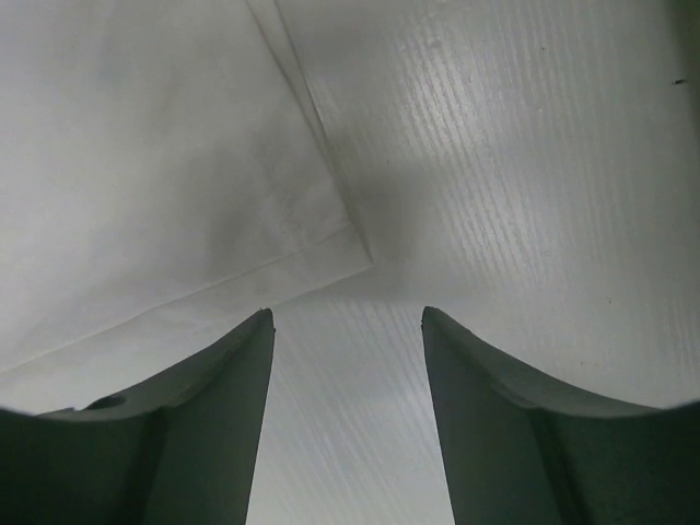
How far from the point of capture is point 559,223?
16.0 cm

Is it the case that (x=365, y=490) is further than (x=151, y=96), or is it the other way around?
(x=365, y=490)

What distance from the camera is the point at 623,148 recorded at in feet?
0.49

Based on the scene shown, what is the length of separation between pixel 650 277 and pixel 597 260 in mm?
23

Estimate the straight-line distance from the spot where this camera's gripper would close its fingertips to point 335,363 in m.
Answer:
0.04

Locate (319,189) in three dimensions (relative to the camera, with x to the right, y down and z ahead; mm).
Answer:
(-11, -29, 156)

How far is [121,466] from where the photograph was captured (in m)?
0.05

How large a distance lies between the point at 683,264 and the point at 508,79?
0.10 meters

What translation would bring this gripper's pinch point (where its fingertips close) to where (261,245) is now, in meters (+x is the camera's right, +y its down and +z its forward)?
(-0.033, -0.026, 0.014)

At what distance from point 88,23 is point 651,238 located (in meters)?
0.21

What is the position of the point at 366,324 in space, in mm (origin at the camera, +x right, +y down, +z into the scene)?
(6, 23, 177)

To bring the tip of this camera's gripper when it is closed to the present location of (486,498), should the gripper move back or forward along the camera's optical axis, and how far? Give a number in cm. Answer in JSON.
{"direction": "back", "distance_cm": 6.7}

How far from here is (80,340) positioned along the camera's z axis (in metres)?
0.18

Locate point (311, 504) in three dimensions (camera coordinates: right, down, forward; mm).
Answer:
(-20, 120, 215)

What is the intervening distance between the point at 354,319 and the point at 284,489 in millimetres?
102

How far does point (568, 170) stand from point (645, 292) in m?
0.06

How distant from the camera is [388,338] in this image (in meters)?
0.18

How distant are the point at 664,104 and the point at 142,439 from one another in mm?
179

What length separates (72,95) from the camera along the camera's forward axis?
14.5 cm

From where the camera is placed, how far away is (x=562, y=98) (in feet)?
0.47

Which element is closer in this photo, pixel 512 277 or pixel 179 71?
pixel 179 71

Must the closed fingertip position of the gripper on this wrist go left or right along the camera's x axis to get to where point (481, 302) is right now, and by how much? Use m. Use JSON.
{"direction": "right", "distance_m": 0.054}

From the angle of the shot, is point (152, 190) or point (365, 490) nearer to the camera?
point (152, 190)

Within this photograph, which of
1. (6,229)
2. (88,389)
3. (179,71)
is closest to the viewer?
(179,71)

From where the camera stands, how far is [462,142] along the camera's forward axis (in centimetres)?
15.0

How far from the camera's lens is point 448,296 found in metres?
0.17

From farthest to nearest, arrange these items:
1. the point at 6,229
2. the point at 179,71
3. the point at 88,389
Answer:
the point at 88,389 → the point at 6,229 → the point at 179,71
